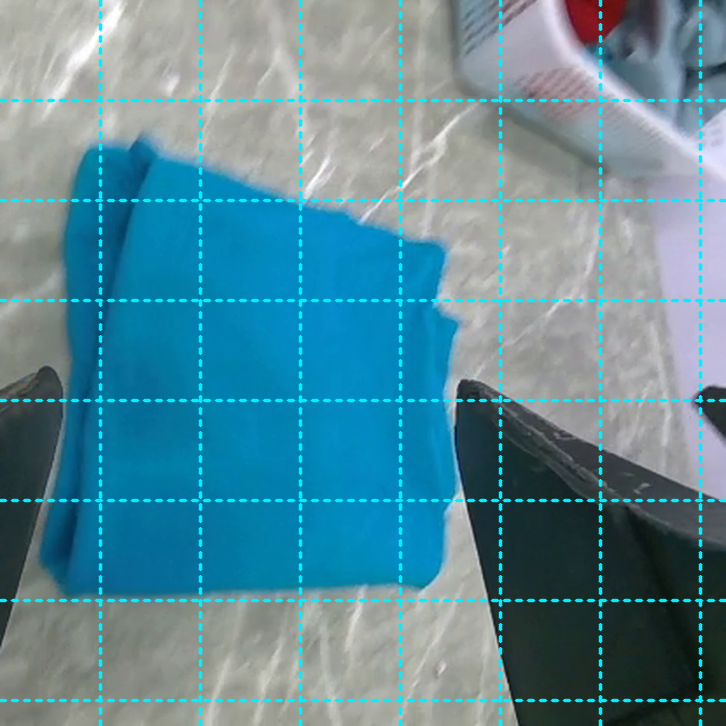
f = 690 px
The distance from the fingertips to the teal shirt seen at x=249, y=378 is 19.0 cm.
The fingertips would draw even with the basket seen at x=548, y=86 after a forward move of 36.8 cm.
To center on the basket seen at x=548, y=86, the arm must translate right.
